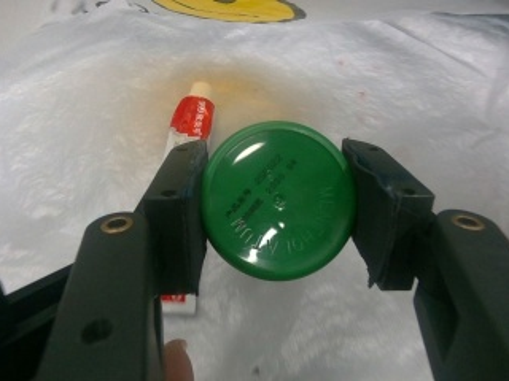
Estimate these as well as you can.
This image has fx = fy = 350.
Does a 51 mm opening suffice to grasp the round green lid across its width? Reply YES or NO.
Answer: YES
